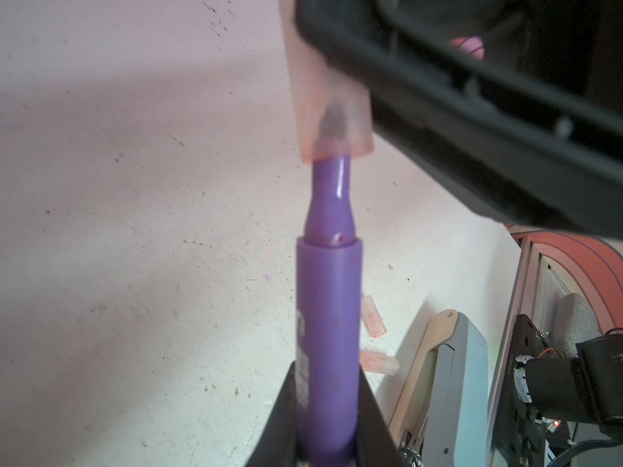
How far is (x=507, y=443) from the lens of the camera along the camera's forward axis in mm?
274

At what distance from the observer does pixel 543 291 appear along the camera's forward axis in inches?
18.19

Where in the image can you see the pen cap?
(322, 101)

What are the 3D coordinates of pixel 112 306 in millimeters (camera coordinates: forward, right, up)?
(172, -125, -43)

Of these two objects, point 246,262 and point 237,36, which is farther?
point 237,36

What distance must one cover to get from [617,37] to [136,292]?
23.1cm

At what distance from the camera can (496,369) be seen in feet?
1.06

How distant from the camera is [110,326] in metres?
0.17

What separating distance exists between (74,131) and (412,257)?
0.34 m

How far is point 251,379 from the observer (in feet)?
0.63

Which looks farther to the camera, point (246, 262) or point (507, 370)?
point (507, 370)

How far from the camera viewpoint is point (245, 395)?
0.615ft

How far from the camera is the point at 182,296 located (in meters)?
0.19

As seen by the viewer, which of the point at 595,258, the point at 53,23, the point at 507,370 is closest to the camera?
the point at 53,23

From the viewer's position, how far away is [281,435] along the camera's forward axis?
68mm

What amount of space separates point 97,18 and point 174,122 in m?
0.11

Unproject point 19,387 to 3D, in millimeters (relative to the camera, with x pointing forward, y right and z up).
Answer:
(143, -150, -74)

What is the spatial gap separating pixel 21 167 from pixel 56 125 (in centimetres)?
3.8
